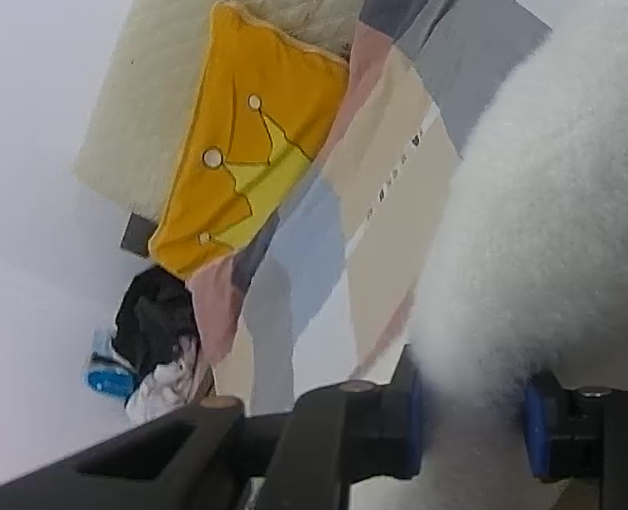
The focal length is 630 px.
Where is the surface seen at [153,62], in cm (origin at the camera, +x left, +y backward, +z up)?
(38.0, -135.4, 42.2)

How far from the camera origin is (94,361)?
5.851ft

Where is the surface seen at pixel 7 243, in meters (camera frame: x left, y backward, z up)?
(0.958, -1.778, 0.017)

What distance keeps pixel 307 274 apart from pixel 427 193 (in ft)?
1.150

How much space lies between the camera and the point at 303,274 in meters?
1.013

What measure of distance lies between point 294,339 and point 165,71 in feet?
2.445

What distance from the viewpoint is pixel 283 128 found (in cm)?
122.4

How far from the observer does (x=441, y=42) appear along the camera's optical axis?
0.809m

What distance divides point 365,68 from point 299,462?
3.319 feet

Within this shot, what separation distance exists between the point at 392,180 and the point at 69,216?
122.4cm

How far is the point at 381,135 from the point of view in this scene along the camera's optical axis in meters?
0.908

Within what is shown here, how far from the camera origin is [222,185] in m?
1.340

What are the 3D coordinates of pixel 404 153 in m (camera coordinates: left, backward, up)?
(-0.115, -0.798, 0.131)

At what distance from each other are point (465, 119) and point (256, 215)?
27.80 inches

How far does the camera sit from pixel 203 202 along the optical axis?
1.382 m

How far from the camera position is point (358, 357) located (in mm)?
698

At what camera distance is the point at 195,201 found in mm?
1393
